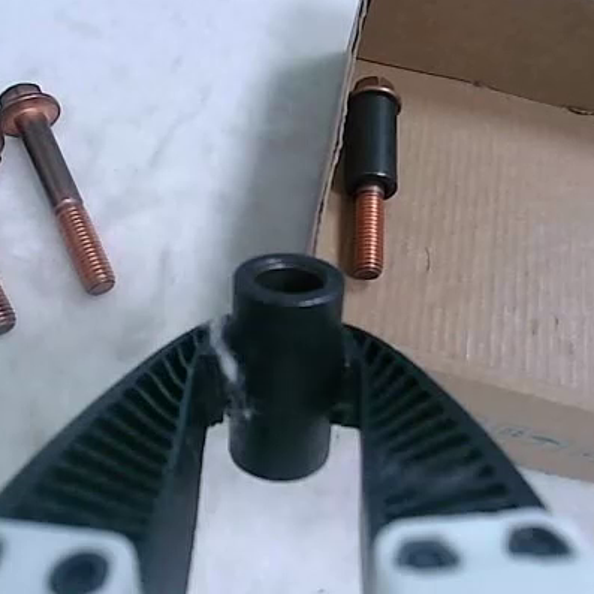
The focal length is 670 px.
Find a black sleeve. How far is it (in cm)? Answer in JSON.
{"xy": [286, 362], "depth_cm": 11.3}
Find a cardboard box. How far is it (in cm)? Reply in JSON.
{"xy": [531, 27], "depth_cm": 24.2}
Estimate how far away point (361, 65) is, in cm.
27.0
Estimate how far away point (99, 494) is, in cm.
8.7
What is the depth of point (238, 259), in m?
0.22
